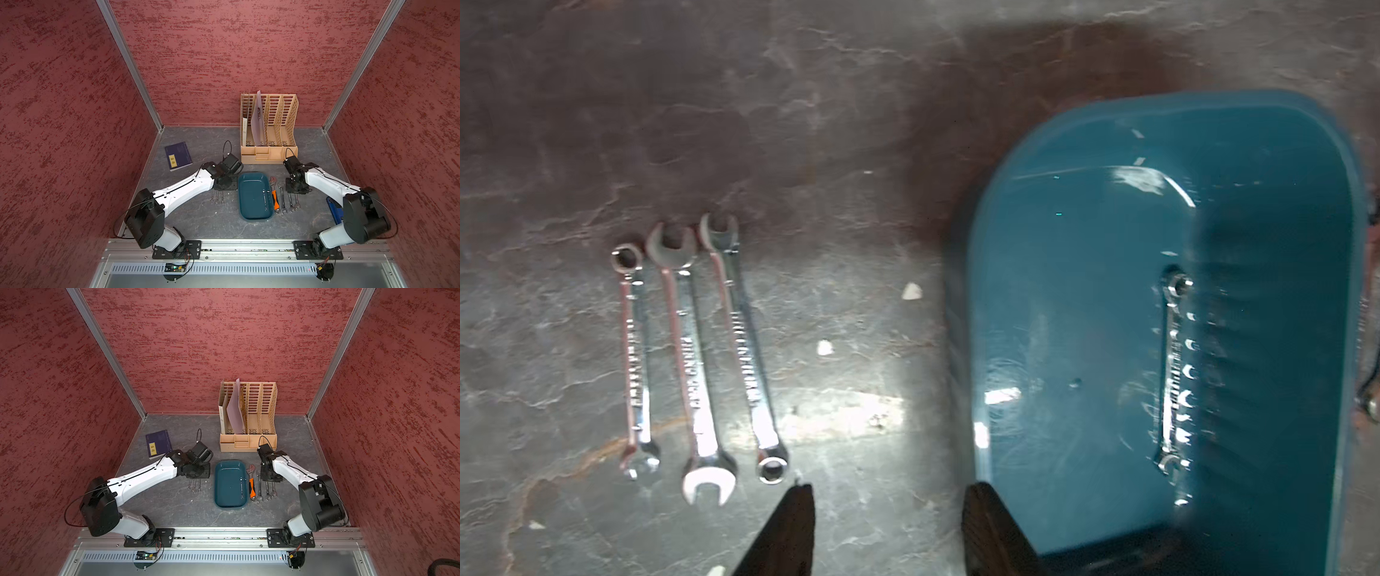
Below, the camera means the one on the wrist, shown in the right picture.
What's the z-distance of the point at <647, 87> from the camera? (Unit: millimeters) 155 millimeters
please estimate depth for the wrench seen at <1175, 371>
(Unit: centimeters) 23.9 centimeters
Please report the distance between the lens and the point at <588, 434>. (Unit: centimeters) 17.0 centimeters
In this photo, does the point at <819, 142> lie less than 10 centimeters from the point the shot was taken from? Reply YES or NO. NO
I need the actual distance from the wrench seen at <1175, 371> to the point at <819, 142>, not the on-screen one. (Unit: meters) 0.223 meters
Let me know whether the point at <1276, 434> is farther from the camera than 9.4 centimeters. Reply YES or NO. YES
